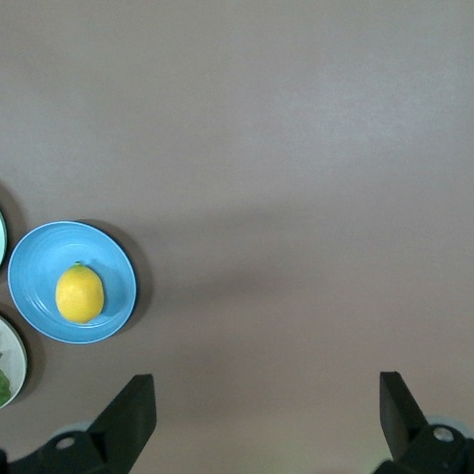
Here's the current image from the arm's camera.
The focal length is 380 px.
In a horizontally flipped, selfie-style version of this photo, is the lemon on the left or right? right
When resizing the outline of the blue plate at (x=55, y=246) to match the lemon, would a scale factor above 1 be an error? yes
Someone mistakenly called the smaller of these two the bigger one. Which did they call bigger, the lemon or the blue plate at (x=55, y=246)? the lemon
